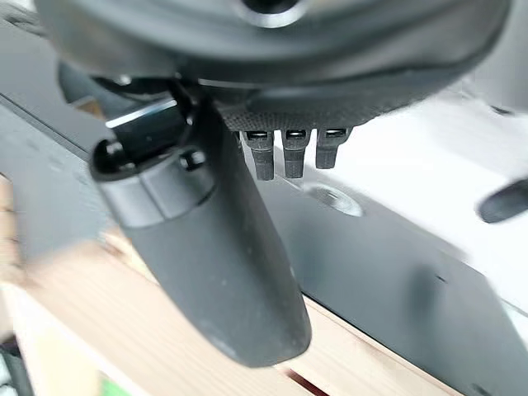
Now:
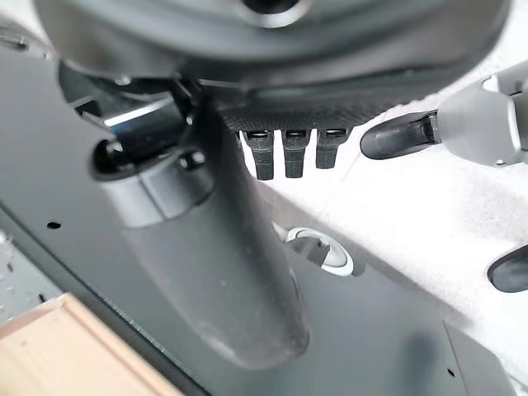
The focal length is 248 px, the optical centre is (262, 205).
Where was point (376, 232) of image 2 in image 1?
[377, 181]
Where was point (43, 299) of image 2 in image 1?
hidden
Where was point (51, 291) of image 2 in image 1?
hidden
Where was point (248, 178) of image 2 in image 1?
on the gripper
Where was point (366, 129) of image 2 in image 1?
hidden
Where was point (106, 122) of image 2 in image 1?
on the gripper
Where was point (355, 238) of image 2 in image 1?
[359, 188]
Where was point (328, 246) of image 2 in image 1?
[335, 196]
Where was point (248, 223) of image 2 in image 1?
on the gripper
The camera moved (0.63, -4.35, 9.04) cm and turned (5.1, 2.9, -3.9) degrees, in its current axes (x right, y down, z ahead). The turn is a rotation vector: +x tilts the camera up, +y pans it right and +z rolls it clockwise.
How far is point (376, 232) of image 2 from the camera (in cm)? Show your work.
Same point in image 1: (377, 181)
Lens distortion: small
Corrected for the turn = (377, 181) rotated by (-5.1, -2.9, 3.9) degrees = (362, 211)
Parallax in y = 211 − 232 = -21 px
Pixels from centre = 211 − 205 = 6 px
Depth = (focal length × move down − pixels from centre × move ahead) ÷ parallax = (248 × (-4.35) − 6 × 9.04) ÷ (-21) = (-1078.8 − 54.24) ÷ (-21) = -1133.04 ÷ (-21) = 54.0 cm
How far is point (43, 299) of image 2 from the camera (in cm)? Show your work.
Same point in image 1: hidden, so can't triangulate
Depth by eye ≈ 21.7 cm
